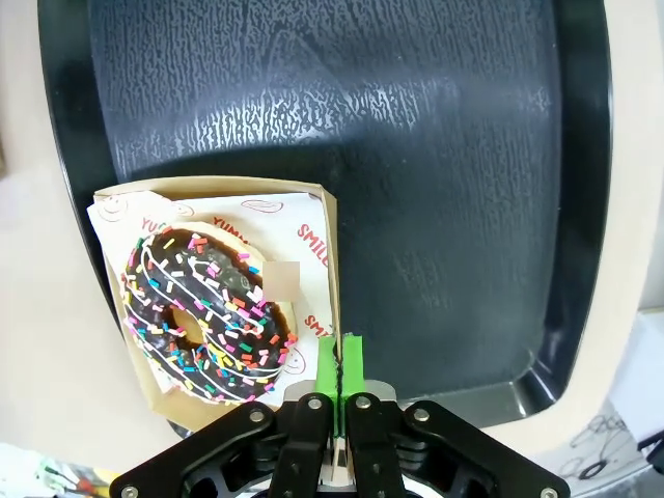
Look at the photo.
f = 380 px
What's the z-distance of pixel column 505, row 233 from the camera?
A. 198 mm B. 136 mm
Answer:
A
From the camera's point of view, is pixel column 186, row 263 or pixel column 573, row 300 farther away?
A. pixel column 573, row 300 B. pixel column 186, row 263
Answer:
A
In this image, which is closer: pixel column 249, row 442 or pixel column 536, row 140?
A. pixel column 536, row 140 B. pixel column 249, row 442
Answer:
B
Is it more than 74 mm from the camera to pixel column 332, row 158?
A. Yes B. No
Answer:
A
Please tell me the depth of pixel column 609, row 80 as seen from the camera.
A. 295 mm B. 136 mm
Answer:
B
